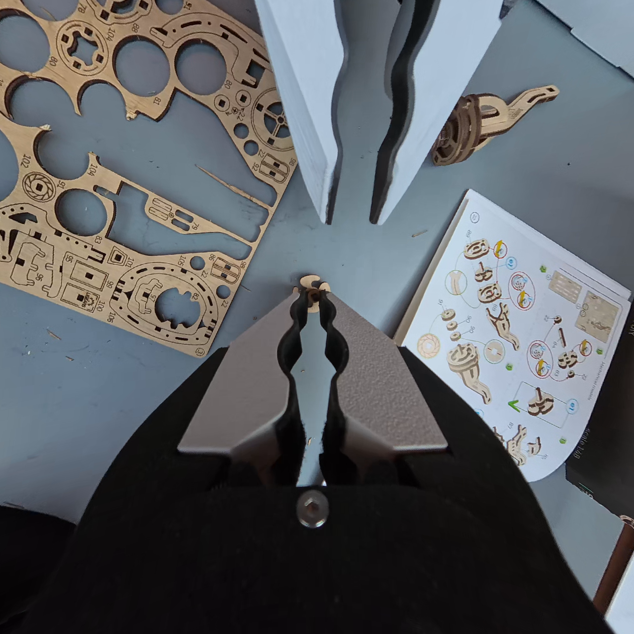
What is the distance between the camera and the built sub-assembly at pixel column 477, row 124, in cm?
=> 13 centimeters.
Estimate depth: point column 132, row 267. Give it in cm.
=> 14 centimeters.
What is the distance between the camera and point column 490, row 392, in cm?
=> 17 centimeters.
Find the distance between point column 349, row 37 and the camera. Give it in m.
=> 0.15 meters.
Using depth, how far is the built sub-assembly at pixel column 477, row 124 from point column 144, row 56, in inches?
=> 7 inches.
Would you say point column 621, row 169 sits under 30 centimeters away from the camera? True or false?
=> True.
